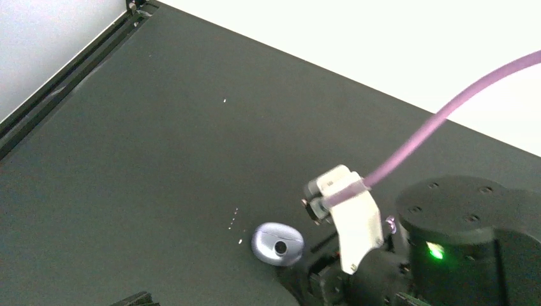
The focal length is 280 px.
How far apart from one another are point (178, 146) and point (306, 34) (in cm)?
34.7

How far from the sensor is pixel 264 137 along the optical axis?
43.2 centimetres

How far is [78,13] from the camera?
438 millimetres

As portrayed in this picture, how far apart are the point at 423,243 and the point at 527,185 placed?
62.9cm

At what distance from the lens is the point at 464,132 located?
0.61 m

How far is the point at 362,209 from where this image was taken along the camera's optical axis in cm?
20.5

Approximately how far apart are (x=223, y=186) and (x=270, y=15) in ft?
1.19

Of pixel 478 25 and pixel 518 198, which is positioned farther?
pixel 478 25

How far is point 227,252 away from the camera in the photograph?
0.32 m

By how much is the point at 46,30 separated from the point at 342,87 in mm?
495

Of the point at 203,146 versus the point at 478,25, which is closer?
the point at 203,146

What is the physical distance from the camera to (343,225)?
0.681 ft

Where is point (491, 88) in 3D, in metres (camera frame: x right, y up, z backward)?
(0.446, 0.137, -0.560)

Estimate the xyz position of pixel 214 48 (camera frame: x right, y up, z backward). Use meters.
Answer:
(-0.110, 0.200, -0.516)

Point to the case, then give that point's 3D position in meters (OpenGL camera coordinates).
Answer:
(277,243), at (0.006, -0.101, -0.317)

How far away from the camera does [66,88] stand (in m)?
0.39

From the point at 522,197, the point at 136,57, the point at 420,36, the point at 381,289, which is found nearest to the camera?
the point at 522,197

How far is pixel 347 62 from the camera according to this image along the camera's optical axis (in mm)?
580
